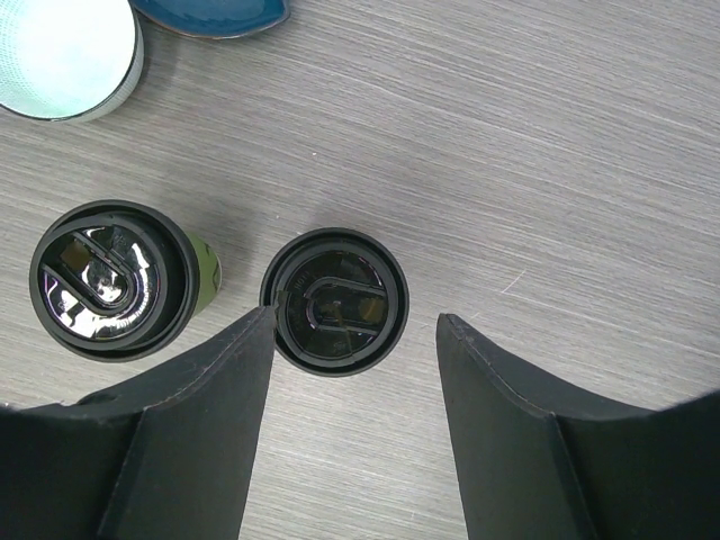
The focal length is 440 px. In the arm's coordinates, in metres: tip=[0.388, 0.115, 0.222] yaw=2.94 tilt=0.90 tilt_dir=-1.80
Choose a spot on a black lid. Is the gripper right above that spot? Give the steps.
Black lid: pixel (335, 287)
Spot straight below the gripper: (348, 304)
Error right in the image ≈ -0.008 m
Error up in the image ≈ 0.011 m
Image right, in the arm's axes = (cos(yaw), sin(yaw)) = (cos(2.94), sin(2.94)) = (-0.980, 0.200)
Image up, in the arm's axes = (-sin(yaw), cos(yaw)) = (-0.200, -0.980)
Move = error right · image right + error up · image up = -0.008 · (-0.980, 0.200) + 0.011 · (-0.200, -0.980) = (0.006, -0.012) m
Target = tip + move = (0.388, 0.115) + (0.006, -0.012) = (0.394, 0.103) m
Length of the move = √(0.006² + (-0.012)²) = 0.013 m
Lined up (within 0.02 m)? 0.013 < 0.02, so yes
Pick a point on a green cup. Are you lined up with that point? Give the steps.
Green cup: pixel (120, 278)
Spot straight below the gripper: (348, 304)
Error right in the image ≈ -0.120 m
Error up in the image ≈ 0.014 m
Image right, in the arm's axes = (cos(yaw), sin(yaw)) = (cos(2.94), sin(2.94)) = (-0.980, 0.200)
Image up, in the arm's axes = (-sin(yaw), cos(yaw)) = (-0.200, -0.980)
Move = error right · image right + error up · image up = -0.120 · (-0.980, 0.200) + 0.014 · (-0.200, -0.980) = (0.115, -0.038) m
Target = tip + move = (0.388, 0.115) + (0.115, -0.038) = (0.503, 0.077) m
Length of the move = √(0.115² + (-0.038)²) = 0.121 m
Lined up (within 0.02 m)? 0.121 ≥ 0.02, so no
